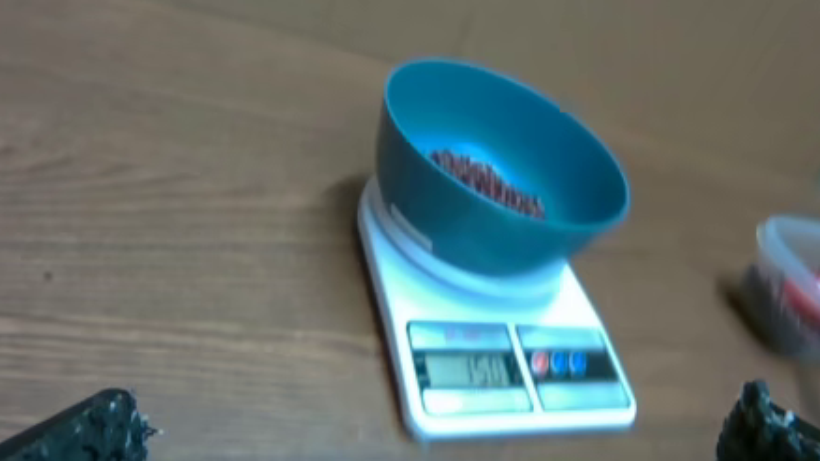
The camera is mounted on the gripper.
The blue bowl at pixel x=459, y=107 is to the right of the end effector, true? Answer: yes
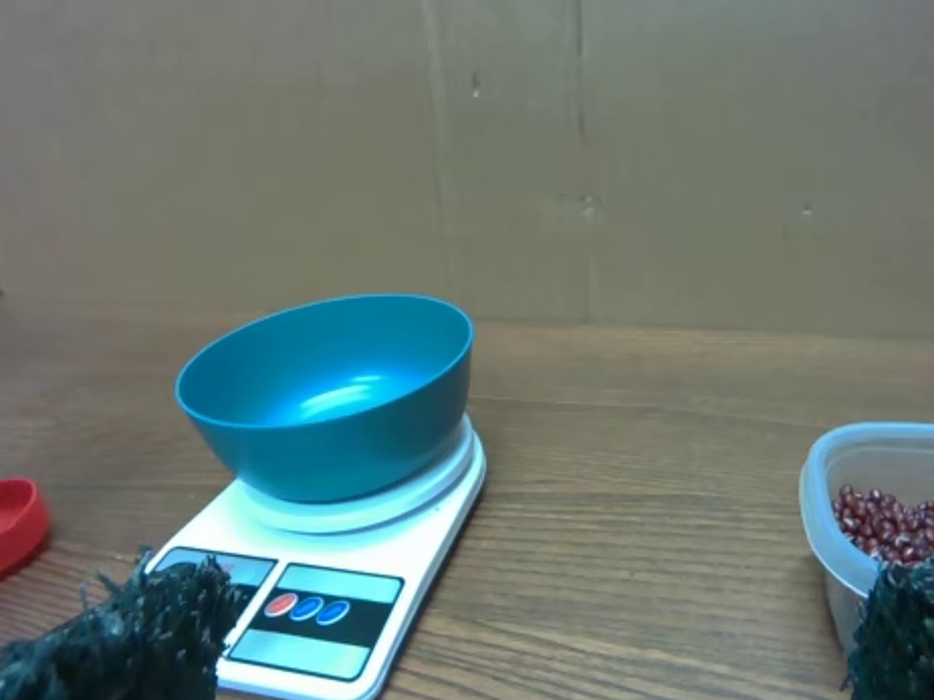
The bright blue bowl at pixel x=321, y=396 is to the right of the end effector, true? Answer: no
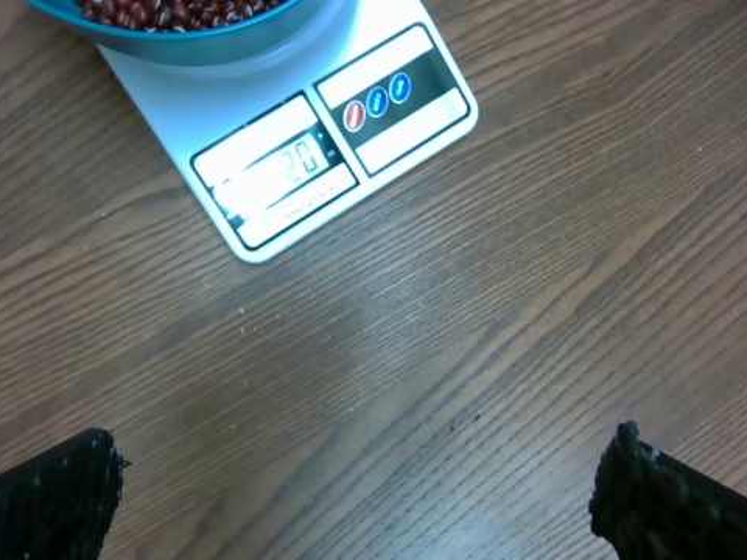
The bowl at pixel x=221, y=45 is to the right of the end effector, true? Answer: no
